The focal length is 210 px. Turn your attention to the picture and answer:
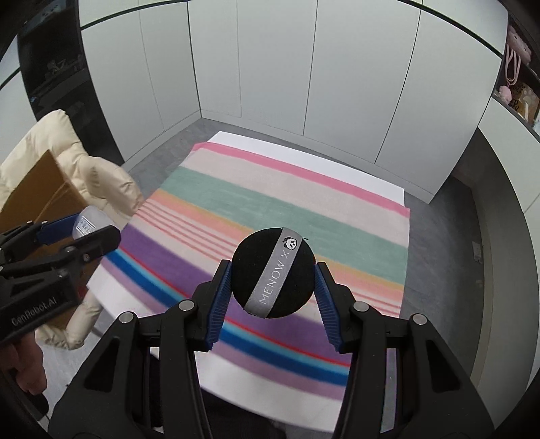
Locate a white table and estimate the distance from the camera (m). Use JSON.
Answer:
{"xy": [303, 158], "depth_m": 0.497}

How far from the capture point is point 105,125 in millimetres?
837

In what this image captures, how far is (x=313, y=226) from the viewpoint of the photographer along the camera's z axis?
37.9 centimetres

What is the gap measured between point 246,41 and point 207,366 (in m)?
1.361

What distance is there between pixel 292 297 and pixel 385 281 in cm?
29.4

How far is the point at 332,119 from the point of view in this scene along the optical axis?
1.024 metres

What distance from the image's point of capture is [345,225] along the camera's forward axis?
382 millimetres

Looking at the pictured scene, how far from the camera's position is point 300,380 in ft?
0.725

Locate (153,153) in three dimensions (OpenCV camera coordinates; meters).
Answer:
(-0.817, -0.410, 1.245)

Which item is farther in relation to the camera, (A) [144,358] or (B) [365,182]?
(B) [365,182]

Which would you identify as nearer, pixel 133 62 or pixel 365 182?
pixel 365 182

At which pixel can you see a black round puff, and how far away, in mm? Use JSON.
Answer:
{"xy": [273, 272], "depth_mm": 107}

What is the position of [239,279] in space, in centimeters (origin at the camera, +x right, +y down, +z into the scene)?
(-1.7, 3.6, 10.7)

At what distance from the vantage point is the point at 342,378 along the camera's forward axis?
0.716 feet

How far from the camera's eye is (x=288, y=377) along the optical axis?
0.224 metres

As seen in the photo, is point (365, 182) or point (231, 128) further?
point (231, 128)

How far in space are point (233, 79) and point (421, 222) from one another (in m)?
1.428

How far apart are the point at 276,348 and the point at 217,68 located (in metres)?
1.475

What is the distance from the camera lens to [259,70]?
100.3 centimetres
